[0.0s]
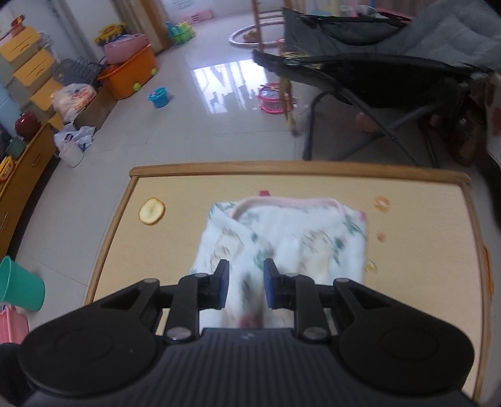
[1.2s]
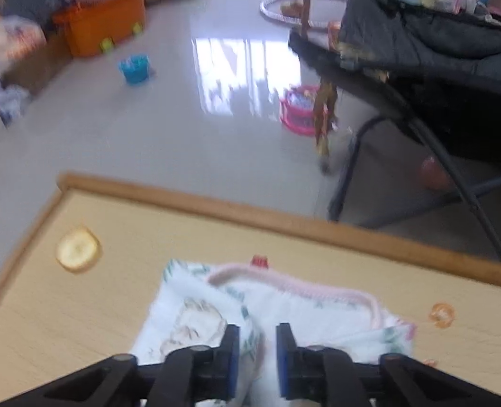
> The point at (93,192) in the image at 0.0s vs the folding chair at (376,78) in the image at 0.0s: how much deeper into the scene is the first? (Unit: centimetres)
70.1 centimeters
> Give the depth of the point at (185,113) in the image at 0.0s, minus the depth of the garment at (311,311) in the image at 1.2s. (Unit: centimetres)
104.3 centimeters
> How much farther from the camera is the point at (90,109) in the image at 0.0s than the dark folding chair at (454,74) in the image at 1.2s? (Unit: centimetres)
97.4 centimeters
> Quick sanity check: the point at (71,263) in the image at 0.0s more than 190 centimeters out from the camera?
no
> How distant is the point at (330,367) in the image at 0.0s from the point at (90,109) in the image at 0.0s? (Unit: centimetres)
199.9 centimeters
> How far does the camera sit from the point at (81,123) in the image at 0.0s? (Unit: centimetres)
135.3 centimeters
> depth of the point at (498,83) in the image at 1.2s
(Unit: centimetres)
39.5 centimeters
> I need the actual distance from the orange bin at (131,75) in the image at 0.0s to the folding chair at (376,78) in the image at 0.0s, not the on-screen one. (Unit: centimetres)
189.9 centimeters
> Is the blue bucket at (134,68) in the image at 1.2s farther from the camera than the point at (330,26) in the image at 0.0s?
yes
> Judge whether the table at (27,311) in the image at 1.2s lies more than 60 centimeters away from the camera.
no
